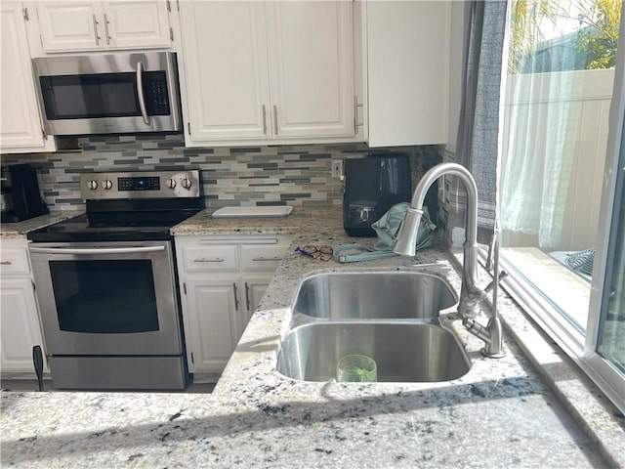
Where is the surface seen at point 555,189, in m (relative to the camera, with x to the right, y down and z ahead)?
(0.66, -0.12, 1.36)

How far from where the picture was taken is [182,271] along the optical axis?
99.1 inches

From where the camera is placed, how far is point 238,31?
8.05ft

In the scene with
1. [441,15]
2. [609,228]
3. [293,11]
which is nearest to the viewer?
[609,228]

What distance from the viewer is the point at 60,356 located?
8.57 feet

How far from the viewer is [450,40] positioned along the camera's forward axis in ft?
6.51

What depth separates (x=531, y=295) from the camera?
52.9 inches

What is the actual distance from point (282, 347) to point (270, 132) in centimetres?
156

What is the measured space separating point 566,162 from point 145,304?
1996 millimetres

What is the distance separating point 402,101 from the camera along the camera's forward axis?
81.0 inches

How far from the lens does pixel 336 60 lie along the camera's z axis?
2467mm

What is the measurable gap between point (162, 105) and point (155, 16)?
0.43 metres

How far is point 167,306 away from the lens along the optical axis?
250 cm

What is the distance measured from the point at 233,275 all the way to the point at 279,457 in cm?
179

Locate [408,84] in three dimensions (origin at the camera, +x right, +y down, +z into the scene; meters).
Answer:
(0.39, -0.61, 2.04)

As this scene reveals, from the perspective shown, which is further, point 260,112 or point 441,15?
point 260,112

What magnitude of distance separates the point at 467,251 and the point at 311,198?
184cm

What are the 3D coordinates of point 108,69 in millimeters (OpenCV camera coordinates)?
(-1016, -821, 2496)

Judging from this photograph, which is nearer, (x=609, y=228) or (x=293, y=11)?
(x=609, y=228)

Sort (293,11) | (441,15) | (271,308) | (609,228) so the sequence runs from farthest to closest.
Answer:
(293,11) → (441,15) → (271,308) → (609,228)

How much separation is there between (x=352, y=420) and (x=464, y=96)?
4.05ft

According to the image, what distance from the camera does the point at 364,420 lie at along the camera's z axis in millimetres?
873
